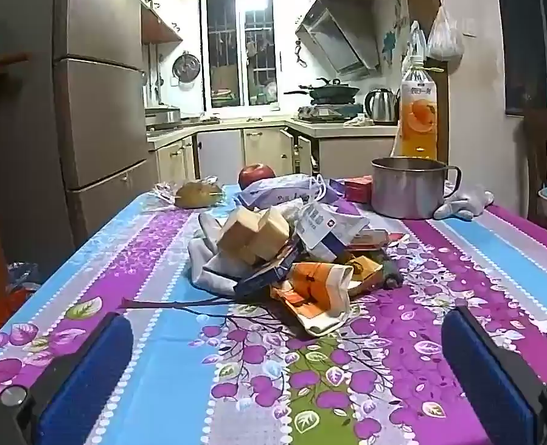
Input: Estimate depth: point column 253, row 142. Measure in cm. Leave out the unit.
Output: 320.7
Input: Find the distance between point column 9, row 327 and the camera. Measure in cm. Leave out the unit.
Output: 33.0
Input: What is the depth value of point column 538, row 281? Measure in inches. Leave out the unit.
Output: 14.3
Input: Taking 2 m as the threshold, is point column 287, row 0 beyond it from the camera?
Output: yes
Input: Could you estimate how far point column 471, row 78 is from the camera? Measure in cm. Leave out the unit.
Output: 148.6
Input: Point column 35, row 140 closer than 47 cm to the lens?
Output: no
